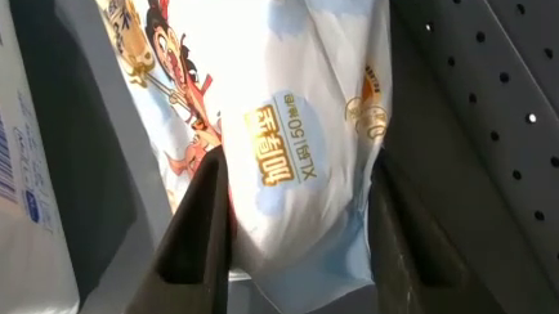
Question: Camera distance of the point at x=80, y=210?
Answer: Somewhere near 16.9 cm.

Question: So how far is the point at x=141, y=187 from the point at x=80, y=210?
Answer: Straight line: 2.6 cm.

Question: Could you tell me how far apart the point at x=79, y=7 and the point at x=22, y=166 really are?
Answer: Just about 10.7 cm.

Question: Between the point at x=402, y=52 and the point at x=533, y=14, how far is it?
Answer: I get 6.6 cm.

